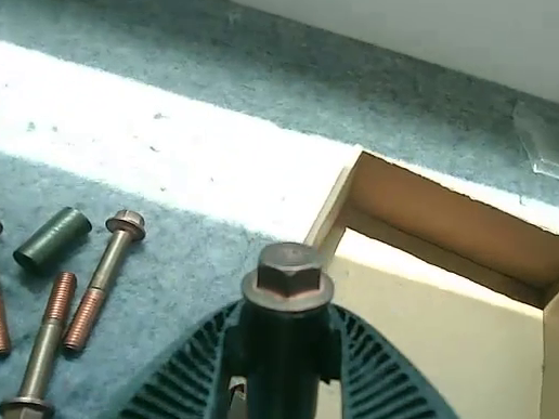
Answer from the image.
Which of these is closer to the viewer: the point at [144, 29] or the point at [158, 336]? The point at [158, 336], it seems.
Which of these is closer to the viewer: the point at [397, 324] or the point at [88, 48]? The point at [397, 324], it seems.
Which of these is closer to the viewer: the point at [542, 103] or the point at [467, 239]? The point at [467, 239], it seems.
Determine the distance from the point at [542, 103] to the point at [158, 336]. Report lengths in cm. Straight line: 39.3 cm.
Please determine how far apart the point at [467, 239] and the point at [144, 29] are. Report lengths in cm. Approximately 29.0 cm.
Need depth of the point at [512, 404] from the camera. Report lengths in cm. 24.4 cm from the camera.
If I drew a straight line from the point at [397, 324] to the point at [512, 404], how long would it be? Report lengths in cm. That's roughly 7.0 cm.
